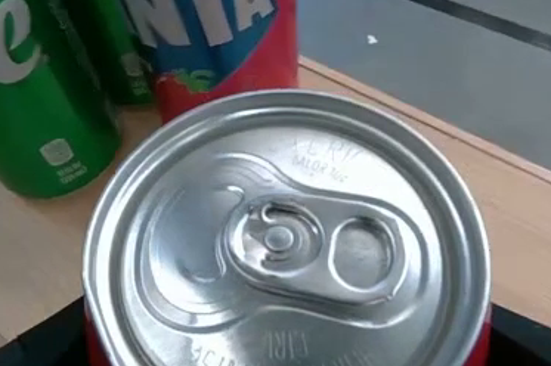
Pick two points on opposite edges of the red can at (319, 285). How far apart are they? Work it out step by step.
Actual size ~ 5.7 cm
Endpoints: (84, 285), (489, 285)
Size in pixels = 489 - 84 = 405 px
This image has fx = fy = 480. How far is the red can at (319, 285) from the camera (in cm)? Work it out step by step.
Distance = focal length * actual size / size in pixels = 480 * 5.7 / 405 = 6.8 cm
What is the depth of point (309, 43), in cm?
158.5
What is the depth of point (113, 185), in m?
0.076
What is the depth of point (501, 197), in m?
0.206
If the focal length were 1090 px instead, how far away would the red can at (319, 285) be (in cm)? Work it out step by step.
Distance = focal length * actual size / size in pixels = 1090 * 5.7 / 405 = 15.3 cm
